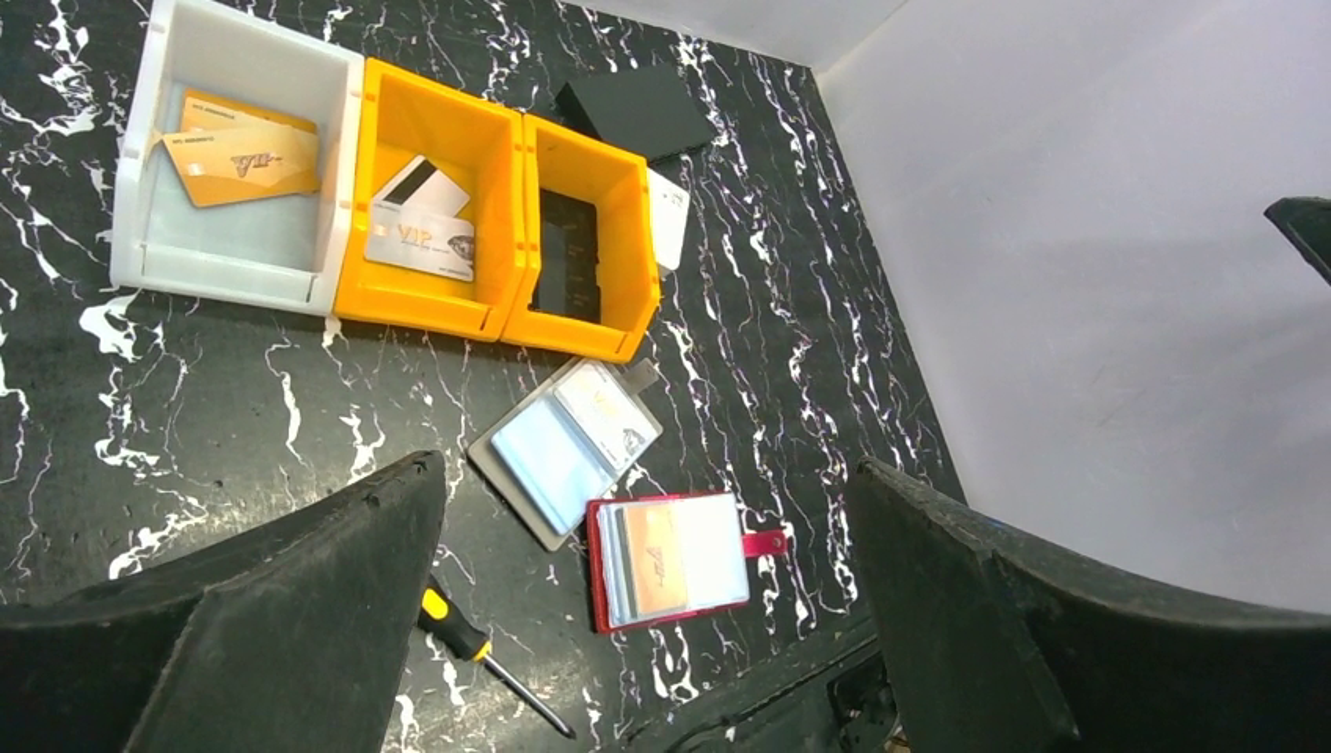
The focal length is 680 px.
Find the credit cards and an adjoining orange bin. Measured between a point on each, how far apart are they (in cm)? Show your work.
Credit cards: at (666, 556), depth ~ 57.0 cm
Adjoining orange bin: at (416, 308), depth ~ 48.0 cm
Difference across the image ~ 26.7 cm
Depth difference = 57.0 - 48.0 = 9.0 cm
Distance = sqrt(difference across the image**2 + depth difference**2) = sqrt(26.7**2 + 9.0**2) = 28.2 cm
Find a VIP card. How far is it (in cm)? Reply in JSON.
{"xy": [423, 228], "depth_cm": 54.1}
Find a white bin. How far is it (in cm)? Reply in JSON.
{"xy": [134, 157], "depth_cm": 37.7}
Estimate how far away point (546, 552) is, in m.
0.53
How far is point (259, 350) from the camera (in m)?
0.45
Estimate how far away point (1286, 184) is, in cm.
63.3
